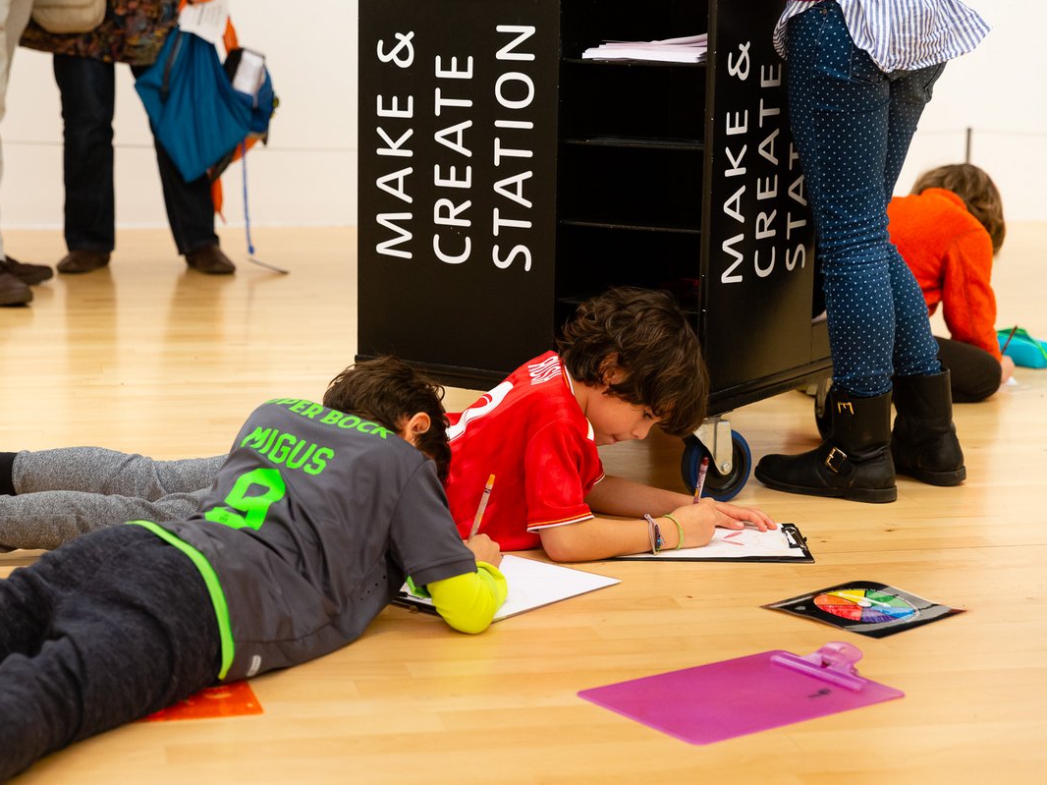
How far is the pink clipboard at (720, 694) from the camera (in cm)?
161.3
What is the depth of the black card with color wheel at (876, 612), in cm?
189.4
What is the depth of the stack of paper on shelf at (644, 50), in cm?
236.1
